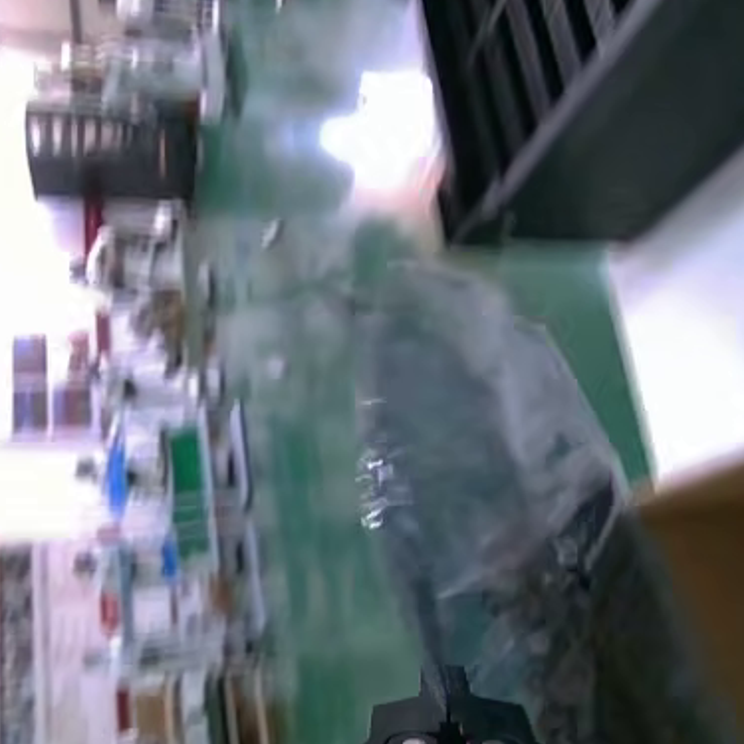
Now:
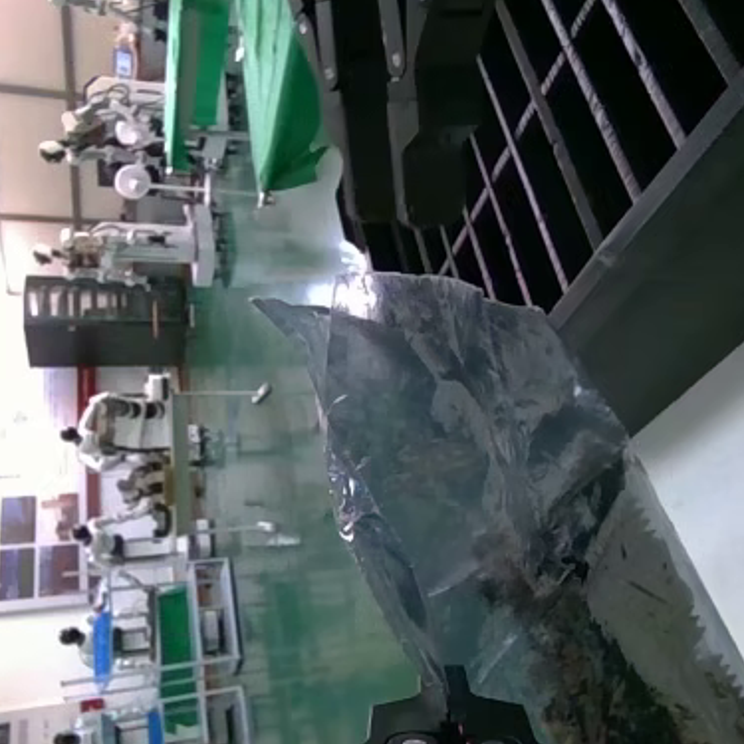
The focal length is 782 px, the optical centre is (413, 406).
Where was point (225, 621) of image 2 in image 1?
[234, 460]
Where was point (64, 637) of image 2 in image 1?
[79, 471]
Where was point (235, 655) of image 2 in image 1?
[244, 491]
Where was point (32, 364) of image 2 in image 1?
[37, 193]
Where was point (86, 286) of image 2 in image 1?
[90, 118]
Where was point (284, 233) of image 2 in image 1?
[299, 62]
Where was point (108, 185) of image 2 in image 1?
[109, 1]
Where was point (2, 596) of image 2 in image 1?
[18, 428]
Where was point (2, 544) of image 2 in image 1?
[16, 379]
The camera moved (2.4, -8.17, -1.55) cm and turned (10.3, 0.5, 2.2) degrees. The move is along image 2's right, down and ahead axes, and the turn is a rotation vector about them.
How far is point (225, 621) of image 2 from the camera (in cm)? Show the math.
Match in image 1: (234, 460)
Lens distortion: small
With the camera's turn undone = (234, 460) rotated by (-10.3, -0.5, -2.2) degrees = (226, 612)
Shift in y = 612 - 621 = -9 px, too small to triangulate
Depth by eye: about 666.4 cm
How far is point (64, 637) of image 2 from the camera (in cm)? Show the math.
Match in image 1: (79, 471)
Lens distortion: small
With the camera's turn undone = (79, 471) rotated by (-10.3, -0.5, -2.2) degrees = (65, 630)
Shift in y = 630 - 637 = -7 px, too small to triangulate
Depth by eye: about 663.2 cm
